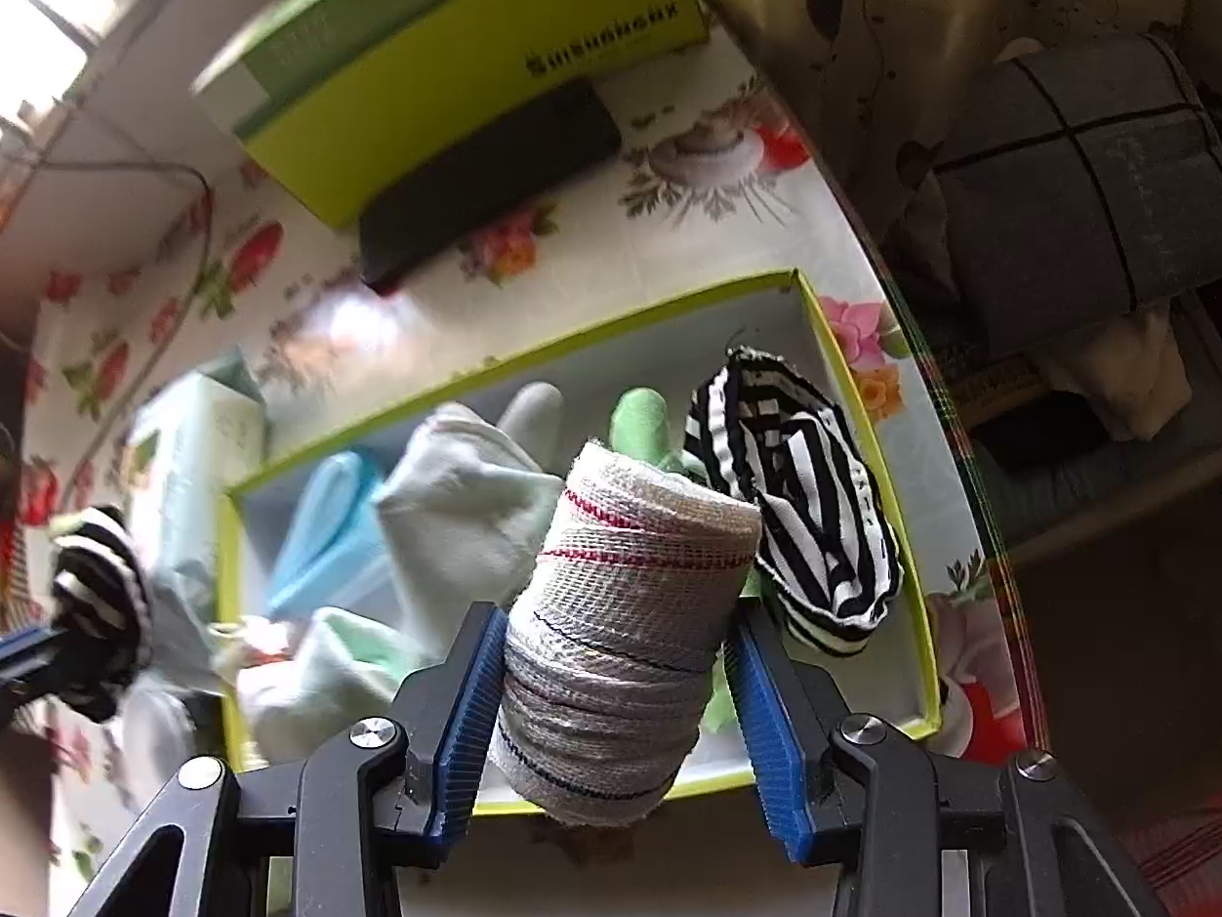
With the gripper opened to 0.06 metres, will the rolled white cloth fit between the fingers? Write 1 for yes and 0 for no.
Answer:
1
